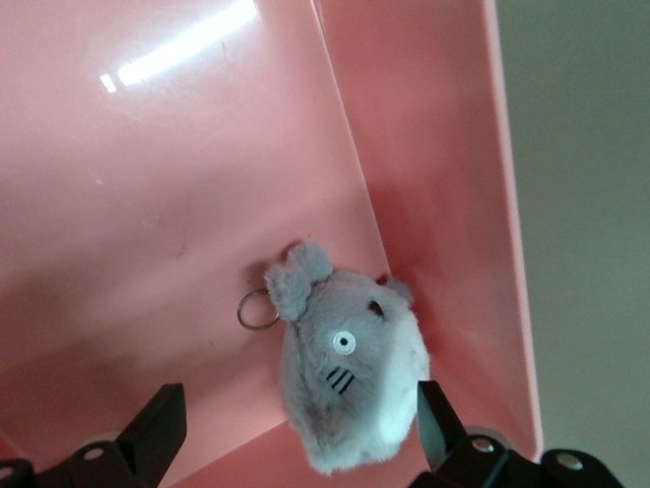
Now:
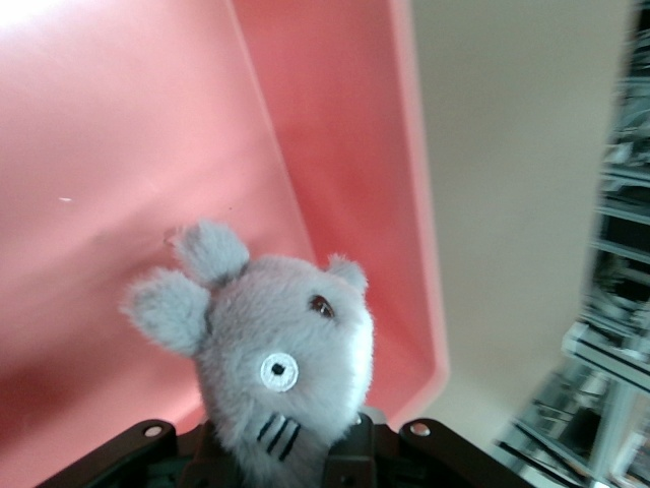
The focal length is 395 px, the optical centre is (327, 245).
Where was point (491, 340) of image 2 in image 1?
[627, 423]
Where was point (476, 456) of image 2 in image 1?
on the gripper
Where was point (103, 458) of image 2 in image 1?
on the gripper
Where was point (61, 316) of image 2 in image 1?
[134, 327]
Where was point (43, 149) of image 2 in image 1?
[131, 164]
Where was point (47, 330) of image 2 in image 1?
[120, 339]
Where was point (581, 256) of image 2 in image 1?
out of view
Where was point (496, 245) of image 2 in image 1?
[637, 303]
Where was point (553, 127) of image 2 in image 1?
out of view
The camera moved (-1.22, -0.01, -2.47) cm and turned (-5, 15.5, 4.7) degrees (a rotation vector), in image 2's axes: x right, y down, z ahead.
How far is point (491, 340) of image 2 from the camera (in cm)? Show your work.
In image 1: (627, 423)
Lens distortion: small
With the camera's turn undone = (627, 423) rotated by (5, -15.5, -4.7) degrees = (488, 344)
Disparity in y = 344 − 340 = 4 px, too small to triangulate
Estimated depth ≈ 53.9 cm
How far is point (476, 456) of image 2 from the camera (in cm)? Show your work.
In image 1: it moves with the camera, so can't triangulate
Estimated depth ≈ 9.8 cm
